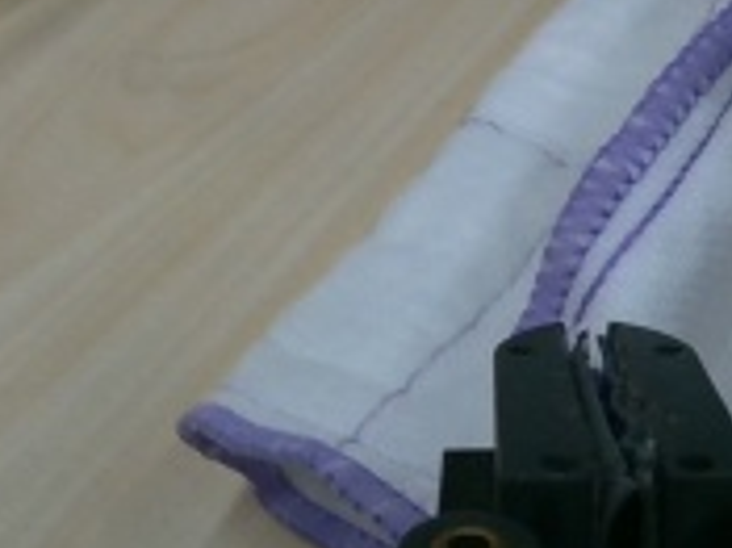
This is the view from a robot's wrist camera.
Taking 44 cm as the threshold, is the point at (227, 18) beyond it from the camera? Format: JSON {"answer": false}
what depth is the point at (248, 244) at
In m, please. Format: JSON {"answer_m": 0.202}
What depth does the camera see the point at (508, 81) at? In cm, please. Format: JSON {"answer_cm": 21.7}
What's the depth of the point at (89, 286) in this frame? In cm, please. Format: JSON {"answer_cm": 19.9}
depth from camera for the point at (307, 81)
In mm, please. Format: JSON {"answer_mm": 234}
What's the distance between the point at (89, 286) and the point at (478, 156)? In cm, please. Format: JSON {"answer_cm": 8.5}
